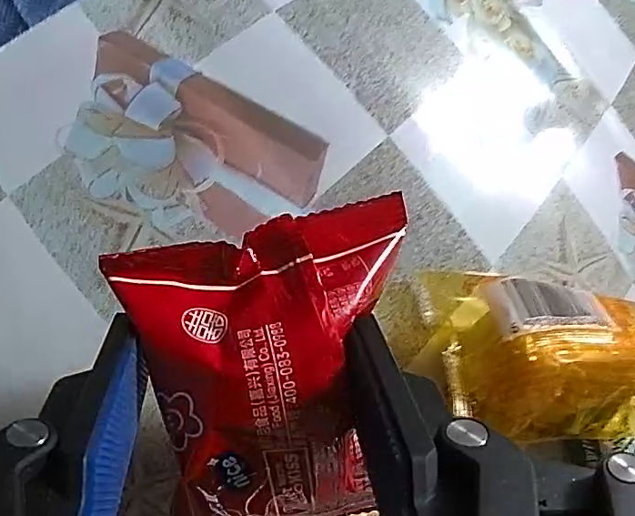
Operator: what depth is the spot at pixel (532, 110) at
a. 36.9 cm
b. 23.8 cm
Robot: b
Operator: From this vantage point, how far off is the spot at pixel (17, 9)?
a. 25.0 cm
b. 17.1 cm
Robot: b
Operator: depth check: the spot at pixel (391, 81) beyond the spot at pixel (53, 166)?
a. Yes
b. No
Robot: a
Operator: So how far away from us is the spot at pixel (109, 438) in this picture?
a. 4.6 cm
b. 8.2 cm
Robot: b
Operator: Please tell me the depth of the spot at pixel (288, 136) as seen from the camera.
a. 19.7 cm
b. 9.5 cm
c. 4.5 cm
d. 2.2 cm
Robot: a
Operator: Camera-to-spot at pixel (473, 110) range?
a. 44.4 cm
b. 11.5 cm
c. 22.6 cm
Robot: c
